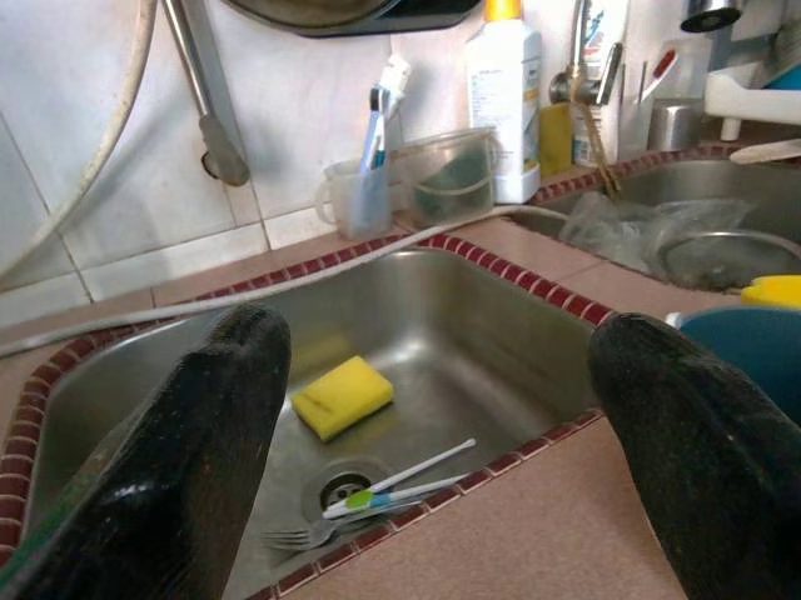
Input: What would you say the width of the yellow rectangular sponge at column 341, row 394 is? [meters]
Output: 0.066 m
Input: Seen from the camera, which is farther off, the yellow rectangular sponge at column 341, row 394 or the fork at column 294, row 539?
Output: the yellow rectangular sponge
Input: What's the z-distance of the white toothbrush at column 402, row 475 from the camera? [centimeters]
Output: 46.6 cm
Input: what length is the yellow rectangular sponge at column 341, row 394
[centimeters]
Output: 9.6 cm
